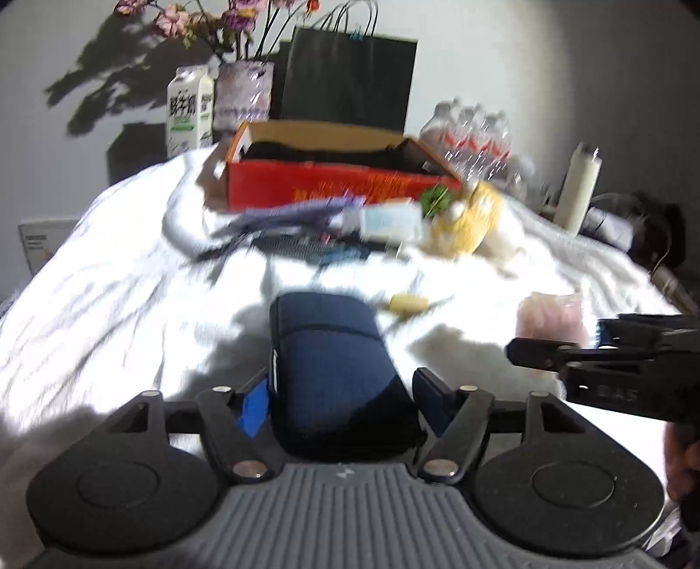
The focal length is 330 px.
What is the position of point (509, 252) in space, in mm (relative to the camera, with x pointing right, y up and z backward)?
(198, 50, -364)

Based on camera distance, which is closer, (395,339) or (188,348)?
(188,348)

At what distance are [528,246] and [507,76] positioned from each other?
0.531 meters

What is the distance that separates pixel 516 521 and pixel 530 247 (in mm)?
462

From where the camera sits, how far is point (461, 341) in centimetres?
24.3

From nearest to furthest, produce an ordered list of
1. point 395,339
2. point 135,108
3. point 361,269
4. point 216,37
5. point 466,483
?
point 466,483 → point 395,339 → point 361,269 → point 216,37 → point 135,108

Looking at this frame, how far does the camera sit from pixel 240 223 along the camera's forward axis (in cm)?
35.6

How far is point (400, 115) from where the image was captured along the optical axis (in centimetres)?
58.0

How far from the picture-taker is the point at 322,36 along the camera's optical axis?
49.8cm

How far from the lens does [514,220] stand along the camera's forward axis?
14.22 inches

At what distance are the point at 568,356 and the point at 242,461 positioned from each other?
158 millimetres

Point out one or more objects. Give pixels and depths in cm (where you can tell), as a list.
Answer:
- navy pouch (333, 363)
- white cloth (131, 298): 22.8 cm

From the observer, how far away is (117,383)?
15.6 centimetres

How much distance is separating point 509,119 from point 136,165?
98.0 cm

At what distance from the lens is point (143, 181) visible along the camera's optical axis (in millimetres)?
353

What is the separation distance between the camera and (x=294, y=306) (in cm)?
19.4

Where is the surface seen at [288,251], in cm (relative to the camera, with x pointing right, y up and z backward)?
(-5.1, 3.6, -28.0)

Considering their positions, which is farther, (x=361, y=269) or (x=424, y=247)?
(x=424, y=247)
